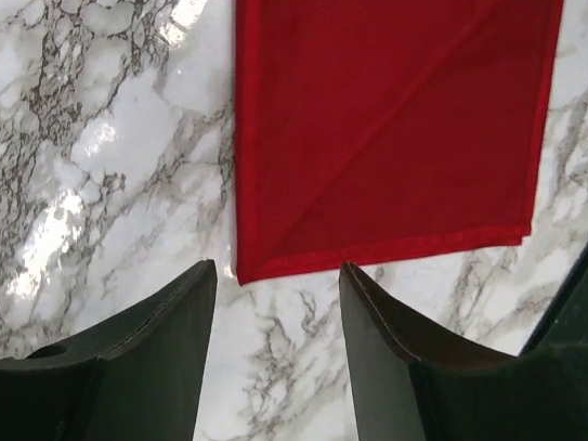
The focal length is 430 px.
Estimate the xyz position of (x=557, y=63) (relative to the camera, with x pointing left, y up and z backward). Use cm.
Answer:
(-19.7, 11.8, -31.5)

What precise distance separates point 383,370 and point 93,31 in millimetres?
218

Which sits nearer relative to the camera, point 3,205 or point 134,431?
point 134,431

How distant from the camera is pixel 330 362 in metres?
0.305

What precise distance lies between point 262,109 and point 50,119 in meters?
0.112

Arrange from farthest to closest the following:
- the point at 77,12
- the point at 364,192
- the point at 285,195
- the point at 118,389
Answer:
the point at 364,192
the point at 285,195
the point at 77,12
the point at 118,389

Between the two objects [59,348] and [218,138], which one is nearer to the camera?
[59,348]

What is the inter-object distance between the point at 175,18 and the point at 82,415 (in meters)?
0.216

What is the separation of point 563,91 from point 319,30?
8.13 inches

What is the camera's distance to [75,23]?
0.210m

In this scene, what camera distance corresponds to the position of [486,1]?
0.280 meters

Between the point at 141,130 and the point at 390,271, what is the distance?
19.0 centimetres

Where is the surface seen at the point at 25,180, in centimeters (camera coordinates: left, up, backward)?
(13.9, 2.1, -21.7)

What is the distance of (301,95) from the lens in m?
0.252

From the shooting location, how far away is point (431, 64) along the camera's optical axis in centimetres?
27.7

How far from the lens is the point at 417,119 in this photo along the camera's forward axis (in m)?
0.283

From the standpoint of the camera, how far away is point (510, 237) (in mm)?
333

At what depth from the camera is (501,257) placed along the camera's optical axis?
0.339m

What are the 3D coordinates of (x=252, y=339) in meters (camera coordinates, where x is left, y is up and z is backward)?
(0.027, -0.079, -0.280)

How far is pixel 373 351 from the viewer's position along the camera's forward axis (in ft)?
0.284

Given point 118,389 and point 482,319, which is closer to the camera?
point 118,389

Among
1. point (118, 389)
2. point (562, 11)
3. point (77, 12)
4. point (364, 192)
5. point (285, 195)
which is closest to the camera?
point (118, 389)

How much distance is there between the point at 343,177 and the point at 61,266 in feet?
0.570
